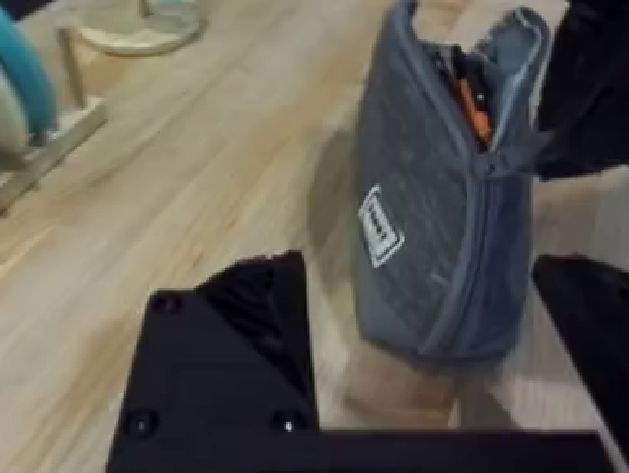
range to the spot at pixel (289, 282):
15.2 centimetres
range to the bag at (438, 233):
25.5 centimetres
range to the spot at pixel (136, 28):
45.7 centimetres
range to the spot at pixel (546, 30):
33.2 centimetres
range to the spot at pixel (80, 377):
26.6 centimetres
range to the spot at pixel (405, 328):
27.0 centimetres
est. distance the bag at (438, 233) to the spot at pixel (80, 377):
17.1 centimetres
